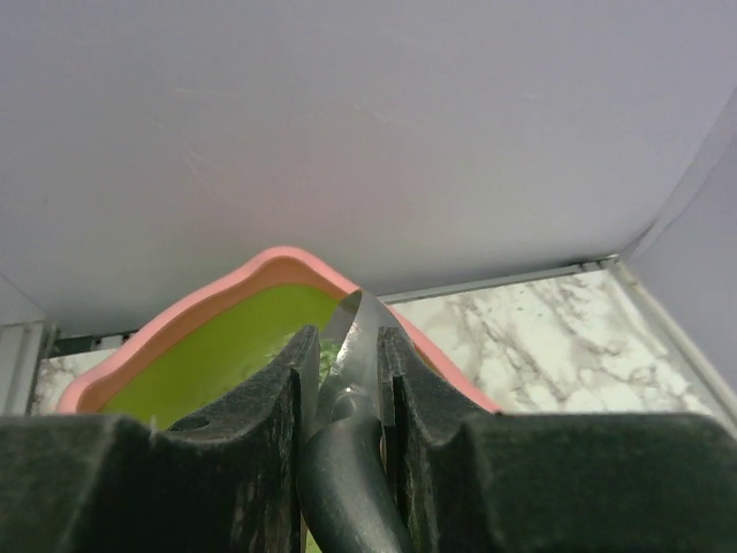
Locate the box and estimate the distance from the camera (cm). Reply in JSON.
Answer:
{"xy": [173, 328], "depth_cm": 36.9}

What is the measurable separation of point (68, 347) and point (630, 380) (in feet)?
2.103

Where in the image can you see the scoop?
(362,328)

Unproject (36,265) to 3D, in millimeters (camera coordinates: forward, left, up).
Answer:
(427, 319, 12)

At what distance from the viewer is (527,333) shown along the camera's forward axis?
54.8 centimetres

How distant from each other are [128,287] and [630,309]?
23.85 inches

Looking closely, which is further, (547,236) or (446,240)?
(547,236)

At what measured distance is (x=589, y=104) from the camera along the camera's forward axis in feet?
1.424

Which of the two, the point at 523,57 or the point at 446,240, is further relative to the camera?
the point at 446,240

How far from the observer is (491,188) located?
49.2 cm

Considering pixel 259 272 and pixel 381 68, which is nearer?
pixel 381 68

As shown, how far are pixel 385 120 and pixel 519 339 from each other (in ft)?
1.005

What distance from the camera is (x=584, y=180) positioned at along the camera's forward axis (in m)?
0.518

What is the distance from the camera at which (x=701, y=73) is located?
43.8cm

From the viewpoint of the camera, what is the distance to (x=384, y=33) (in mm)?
337

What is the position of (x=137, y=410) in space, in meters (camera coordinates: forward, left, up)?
(0.399, 0.207, -0.117)

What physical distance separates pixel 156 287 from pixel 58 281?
9.0 cm

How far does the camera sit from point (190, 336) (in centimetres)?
42.0

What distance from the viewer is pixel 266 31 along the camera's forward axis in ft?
1.036
